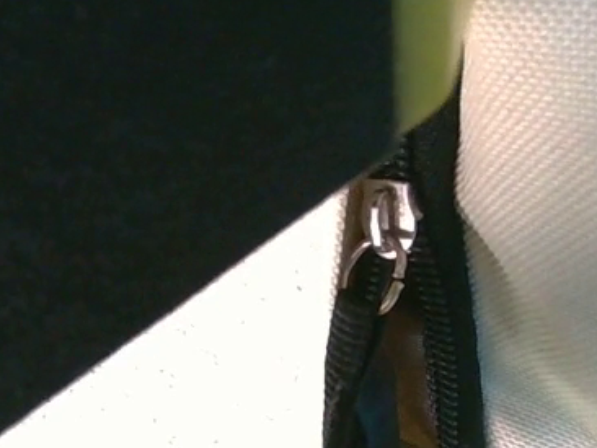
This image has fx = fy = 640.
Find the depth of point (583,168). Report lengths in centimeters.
11.0 cm.

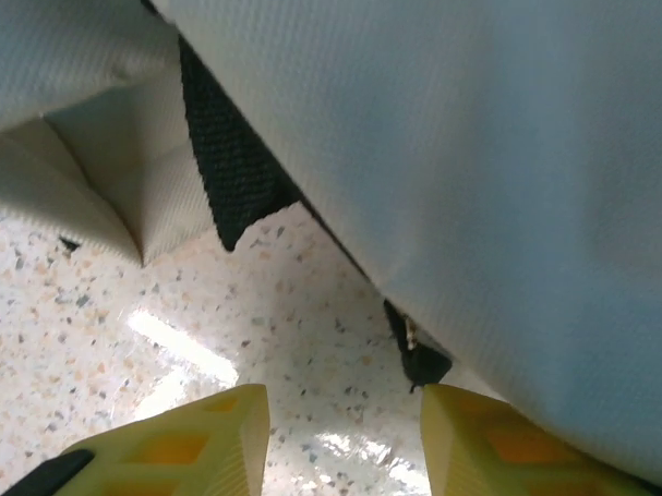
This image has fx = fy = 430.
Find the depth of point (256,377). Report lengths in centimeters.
11.7 cm.

